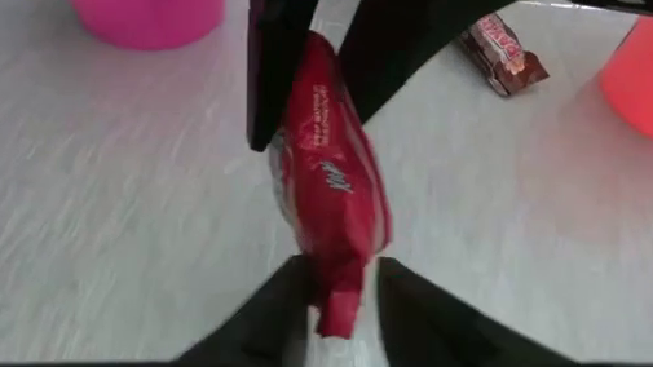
**Question:** What distance along the pointing axis separates the jaws from the brown candy bar? Reply in plain English.
**Answer:** 9.1 inches or so.

**Question:** In gripper terms, how much left/right and up/down until the tool tip points at the brown candy bar? Reply in plain English.
**Answer:** Go 5.7 inches to the right and 1.7 inches up.

